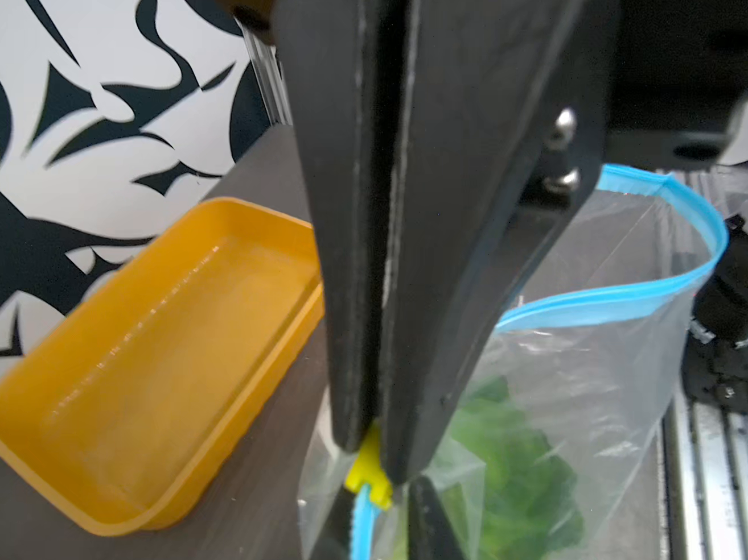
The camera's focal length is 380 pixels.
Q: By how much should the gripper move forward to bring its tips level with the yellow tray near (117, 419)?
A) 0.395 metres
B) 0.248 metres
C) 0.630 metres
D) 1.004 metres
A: B) 0.248 metres
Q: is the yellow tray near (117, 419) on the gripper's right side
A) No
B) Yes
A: A) No
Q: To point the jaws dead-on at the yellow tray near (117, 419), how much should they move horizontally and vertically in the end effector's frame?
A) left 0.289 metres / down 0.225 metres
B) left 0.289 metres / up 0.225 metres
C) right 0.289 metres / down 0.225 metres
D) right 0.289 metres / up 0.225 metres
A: A) left 0.289 metres / down 0.225 metres
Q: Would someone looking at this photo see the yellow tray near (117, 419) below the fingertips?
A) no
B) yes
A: A) no
